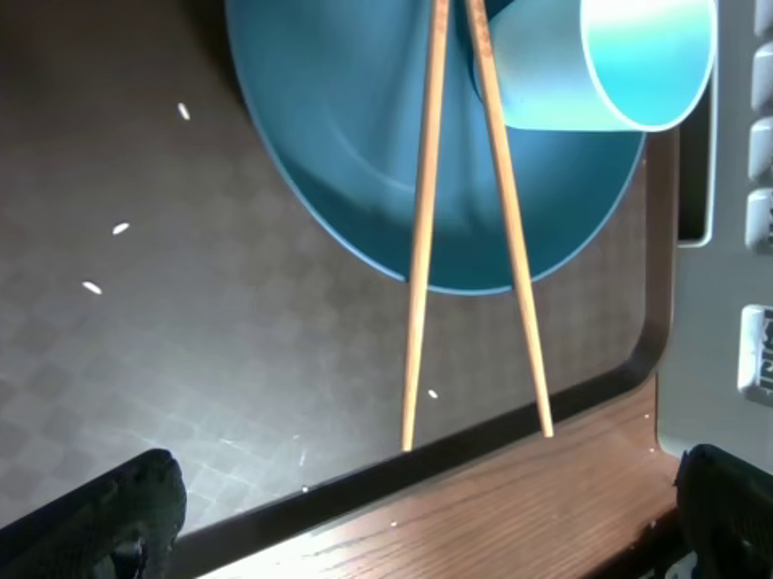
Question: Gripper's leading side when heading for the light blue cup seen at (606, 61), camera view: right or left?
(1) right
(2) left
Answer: 1

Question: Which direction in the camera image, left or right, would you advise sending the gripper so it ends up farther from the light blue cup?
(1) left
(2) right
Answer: 1

